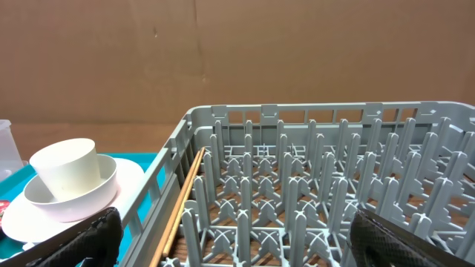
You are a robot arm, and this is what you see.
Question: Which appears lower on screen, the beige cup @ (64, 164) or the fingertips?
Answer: the fingertips

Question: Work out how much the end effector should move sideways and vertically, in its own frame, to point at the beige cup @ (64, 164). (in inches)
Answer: left by 9 inches; down by 4 inches

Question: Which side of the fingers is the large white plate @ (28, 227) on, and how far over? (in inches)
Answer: left by 11 inches

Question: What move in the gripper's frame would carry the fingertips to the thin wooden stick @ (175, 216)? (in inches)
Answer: left by 3 inches; down by 6 inches; forward by 6 inches

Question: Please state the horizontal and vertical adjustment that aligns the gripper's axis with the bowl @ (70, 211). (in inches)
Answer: left by 9 inches; down by 6 inches

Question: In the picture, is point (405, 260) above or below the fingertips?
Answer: below

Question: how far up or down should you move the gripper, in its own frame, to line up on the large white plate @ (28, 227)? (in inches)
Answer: down by 7 inches

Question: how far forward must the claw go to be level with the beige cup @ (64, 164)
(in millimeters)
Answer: 188 millimeters

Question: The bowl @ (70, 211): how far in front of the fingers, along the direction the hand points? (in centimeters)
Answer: 17 centimeters

